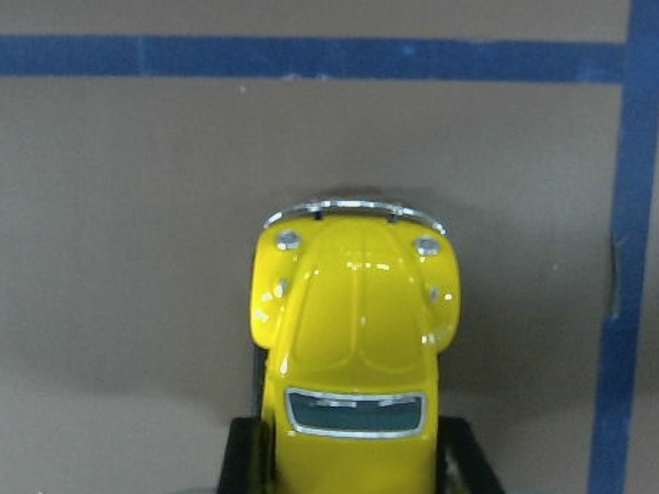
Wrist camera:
Q1. From the camera's point of view, is the point at [375, 224] or the point at [625, 117] farther away?
A1. The point at [625, 117]

